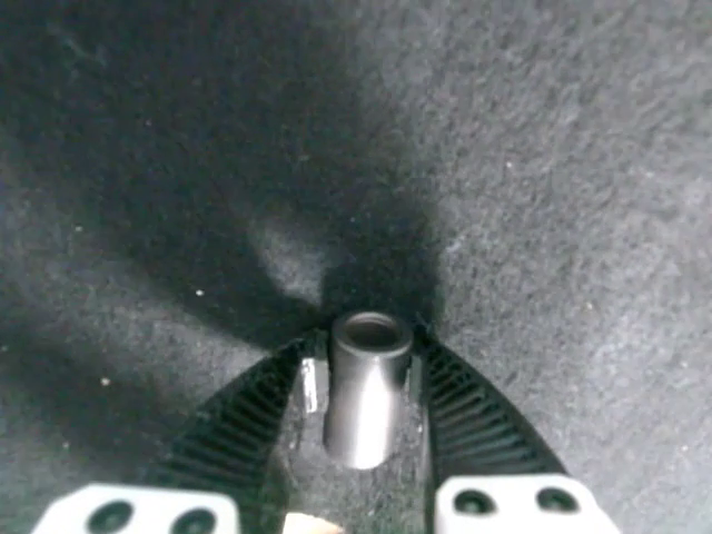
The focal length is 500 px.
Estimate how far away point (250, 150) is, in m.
0.115
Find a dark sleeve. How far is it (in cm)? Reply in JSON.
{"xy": [366, 392], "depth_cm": 11.7}
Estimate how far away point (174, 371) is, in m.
0.145
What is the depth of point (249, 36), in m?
0.104
